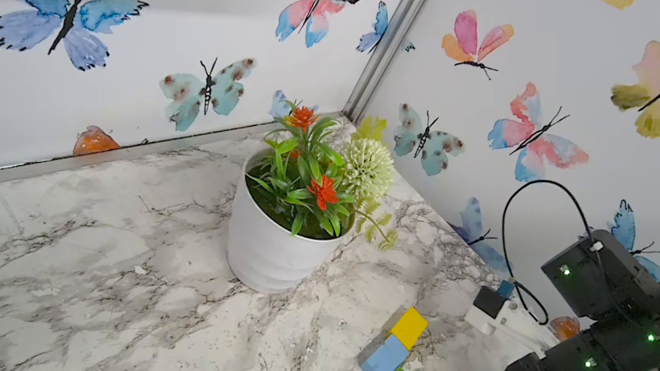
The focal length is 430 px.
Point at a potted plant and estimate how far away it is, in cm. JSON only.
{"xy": [314, 180], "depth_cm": 39.7}
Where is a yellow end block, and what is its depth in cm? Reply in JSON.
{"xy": [413, 323], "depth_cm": 55.1}
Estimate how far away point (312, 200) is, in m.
0.404
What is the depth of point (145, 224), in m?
0.482
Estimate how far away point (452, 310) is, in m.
0.626
